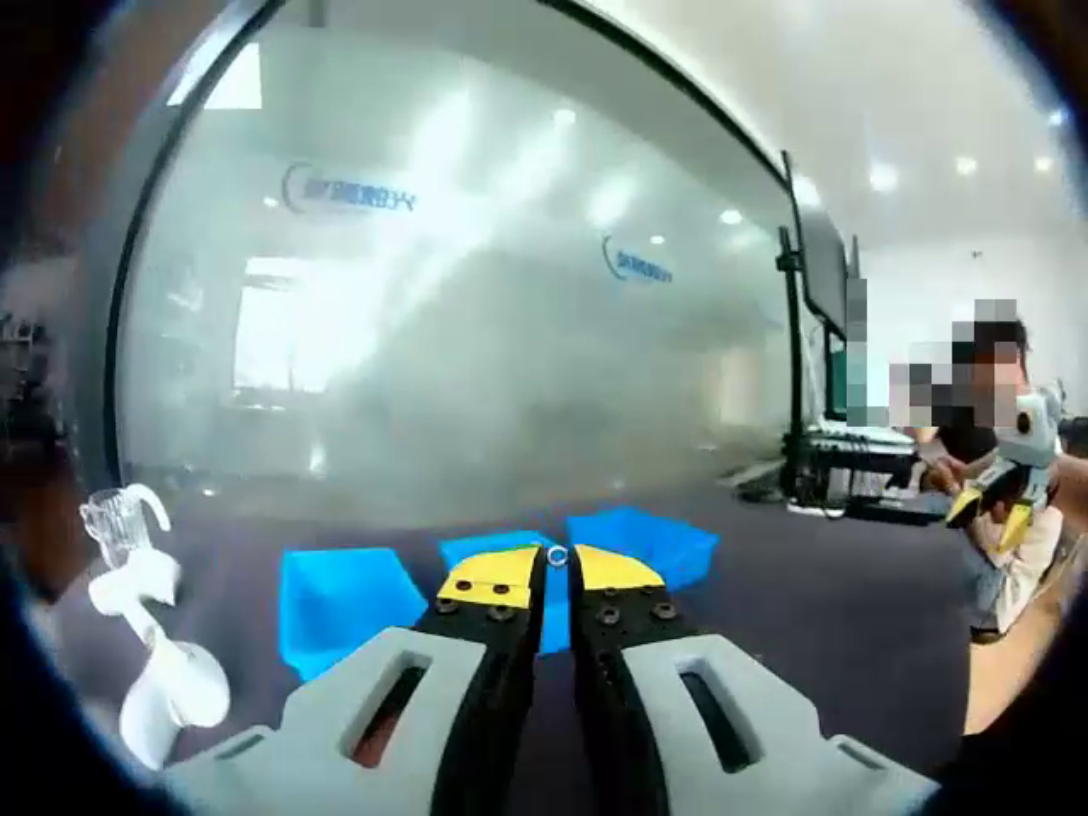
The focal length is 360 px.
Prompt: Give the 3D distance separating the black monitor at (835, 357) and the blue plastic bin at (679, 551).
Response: About 1.267 m.

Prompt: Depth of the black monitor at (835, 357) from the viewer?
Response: I'd say 1.131 m.

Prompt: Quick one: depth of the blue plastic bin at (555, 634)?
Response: I'd estimate 0.244 m.

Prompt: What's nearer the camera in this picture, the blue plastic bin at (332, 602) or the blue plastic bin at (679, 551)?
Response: It looks like the blue plastic bin at (332, 602) is nearer.

